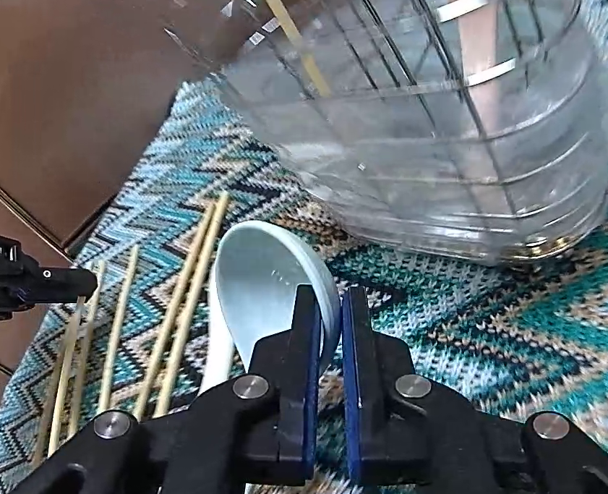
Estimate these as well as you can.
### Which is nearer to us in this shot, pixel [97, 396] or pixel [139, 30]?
It looks like pixel [97, 396] is nearer.

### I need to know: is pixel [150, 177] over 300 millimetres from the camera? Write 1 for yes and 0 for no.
1

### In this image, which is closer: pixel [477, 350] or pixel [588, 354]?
That would be pixel [588, 354].

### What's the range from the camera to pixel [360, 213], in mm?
Its depth is about 189 millimetres.

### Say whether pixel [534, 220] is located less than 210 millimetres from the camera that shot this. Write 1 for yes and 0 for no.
1

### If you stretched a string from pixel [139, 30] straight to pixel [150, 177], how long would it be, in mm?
That's roughly 191 millimetres.

